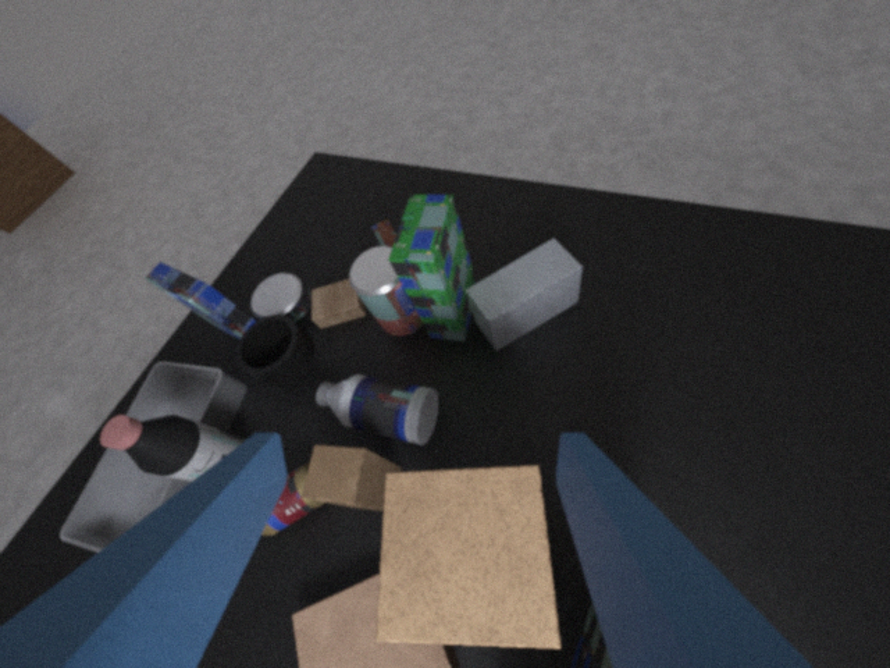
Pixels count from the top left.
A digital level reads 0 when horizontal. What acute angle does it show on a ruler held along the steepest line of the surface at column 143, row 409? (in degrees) roughly 90°
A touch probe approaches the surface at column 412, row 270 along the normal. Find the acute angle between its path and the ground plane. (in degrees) roughly 0°
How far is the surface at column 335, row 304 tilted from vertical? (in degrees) roughly 89°
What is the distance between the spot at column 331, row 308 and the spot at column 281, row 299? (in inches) roughly 3.3 inches
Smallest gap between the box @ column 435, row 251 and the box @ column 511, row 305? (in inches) roughly 0.3 inches
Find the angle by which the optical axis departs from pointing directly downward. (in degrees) roughly 31°
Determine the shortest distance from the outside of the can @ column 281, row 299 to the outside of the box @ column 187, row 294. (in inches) roughly 0.3 inches
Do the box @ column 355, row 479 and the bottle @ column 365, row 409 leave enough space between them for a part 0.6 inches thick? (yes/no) yes
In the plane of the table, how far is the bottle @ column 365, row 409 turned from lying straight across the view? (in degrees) roughly 16°
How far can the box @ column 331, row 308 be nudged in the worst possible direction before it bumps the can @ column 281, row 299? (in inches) roughly 0.6 inches
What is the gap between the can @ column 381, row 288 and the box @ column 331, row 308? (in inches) roughly 0.9 inches
